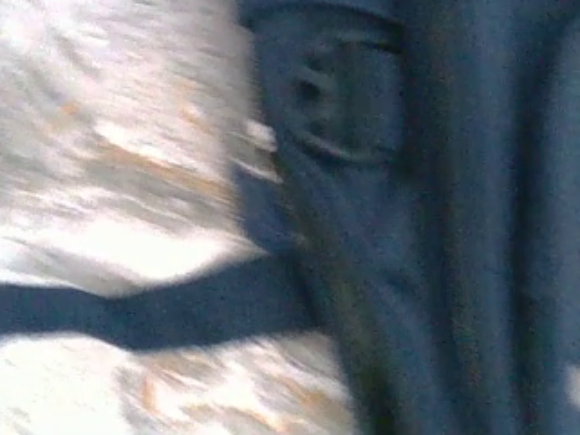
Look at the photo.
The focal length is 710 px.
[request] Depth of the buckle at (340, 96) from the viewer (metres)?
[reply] 0.163
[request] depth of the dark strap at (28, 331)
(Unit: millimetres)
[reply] 190
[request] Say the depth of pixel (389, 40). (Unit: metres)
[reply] 0.166
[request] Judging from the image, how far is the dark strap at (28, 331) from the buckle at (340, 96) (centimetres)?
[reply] 10.1
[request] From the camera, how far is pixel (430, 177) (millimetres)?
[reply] 165
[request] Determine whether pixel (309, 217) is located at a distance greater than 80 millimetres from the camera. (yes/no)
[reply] Yes
